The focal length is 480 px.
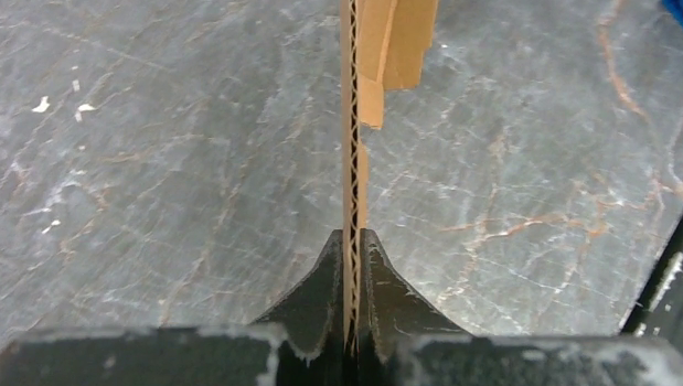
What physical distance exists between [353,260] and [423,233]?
173 mm

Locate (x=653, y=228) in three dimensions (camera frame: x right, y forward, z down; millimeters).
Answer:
(200, 296, 23)

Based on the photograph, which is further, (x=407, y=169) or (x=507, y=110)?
(x=507, y=110)

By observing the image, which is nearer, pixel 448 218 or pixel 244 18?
pixel 448 218

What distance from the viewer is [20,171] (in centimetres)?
27.6

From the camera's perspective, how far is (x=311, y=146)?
0.296m

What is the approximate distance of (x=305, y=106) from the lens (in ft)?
0.999

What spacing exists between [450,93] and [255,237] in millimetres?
159

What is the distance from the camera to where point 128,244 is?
0.876 ft

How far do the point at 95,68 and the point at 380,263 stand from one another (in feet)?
0.873

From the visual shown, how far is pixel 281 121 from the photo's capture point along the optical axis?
0.983 ft

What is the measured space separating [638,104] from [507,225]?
0.469ft

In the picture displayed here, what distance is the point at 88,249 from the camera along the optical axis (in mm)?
265

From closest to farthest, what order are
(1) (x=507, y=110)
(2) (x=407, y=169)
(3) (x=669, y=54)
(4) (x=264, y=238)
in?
(4) (x=264, y=238) < (2) (x=407, y=169) < (1) (x=507, y=110) < (3) (x=669, y=54)

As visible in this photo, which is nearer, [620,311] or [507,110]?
[620,311]

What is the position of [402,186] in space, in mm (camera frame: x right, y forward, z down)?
(37, 291, -4)

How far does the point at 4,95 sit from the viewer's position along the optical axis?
29.1 cm

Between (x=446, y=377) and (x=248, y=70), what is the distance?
0.301 m

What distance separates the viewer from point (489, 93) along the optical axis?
1.049ft

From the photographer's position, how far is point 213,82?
0.305m

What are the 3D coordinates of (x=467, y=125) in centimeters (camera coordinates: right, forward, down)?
(8.3, 31.0, -4.5)

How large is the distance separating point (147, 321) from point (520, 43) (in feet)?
0.988

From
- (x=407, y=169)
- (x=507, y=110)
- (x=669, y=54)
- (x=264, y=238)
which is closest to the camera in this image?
(x=264, y=238)
